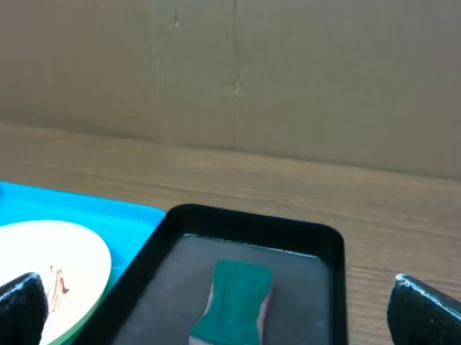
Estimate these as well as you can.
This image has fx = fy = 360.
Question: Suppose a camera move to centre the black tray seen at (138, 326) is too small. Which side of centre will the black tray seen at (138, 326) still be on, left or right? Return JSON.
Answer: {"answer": "left"}

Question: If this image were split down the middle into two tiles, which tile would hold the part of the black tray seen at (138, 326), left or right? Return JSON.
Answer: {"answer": "left"}

